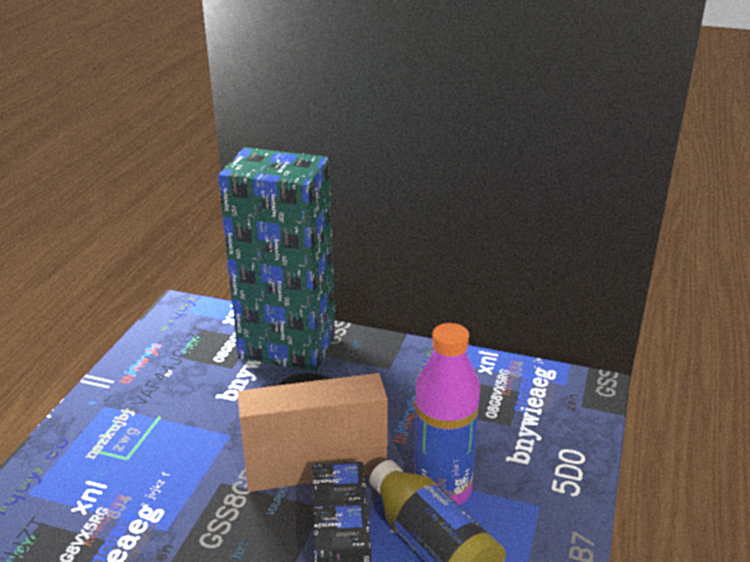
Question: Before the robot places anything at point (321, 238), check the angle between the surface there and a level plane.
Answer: 90 degrees

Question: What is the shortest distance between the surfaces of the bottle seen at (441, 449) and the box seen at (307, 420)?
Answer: 2.8cm

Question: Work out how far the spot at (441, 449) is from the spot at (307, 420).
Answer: 12.4cm

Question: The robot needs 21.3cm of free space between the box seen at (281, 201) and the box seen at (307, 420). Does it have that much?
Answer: No

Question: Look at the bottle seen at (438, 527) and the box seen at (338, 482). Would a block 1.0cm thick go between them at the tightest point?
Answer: No

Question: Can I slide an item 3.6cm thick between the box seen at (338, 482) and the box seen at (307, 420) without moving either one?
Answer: No

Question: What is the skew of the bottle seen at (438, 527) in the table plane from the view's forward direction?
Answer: 36 degrees

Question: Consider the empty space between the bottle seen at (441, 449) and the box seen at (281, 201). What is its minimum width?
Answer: 18.9cm

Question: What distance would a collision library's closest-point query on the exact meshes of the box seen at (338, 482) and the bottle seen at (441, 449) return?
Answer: 4.8cm

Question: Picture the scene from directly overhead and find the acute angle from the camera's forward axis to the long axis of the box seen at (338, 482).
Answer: 5 degrees

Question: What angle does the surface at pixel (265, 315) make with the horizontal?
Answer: 90 degrees

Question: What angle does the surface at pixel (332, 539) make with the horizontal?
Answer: 0 degrees

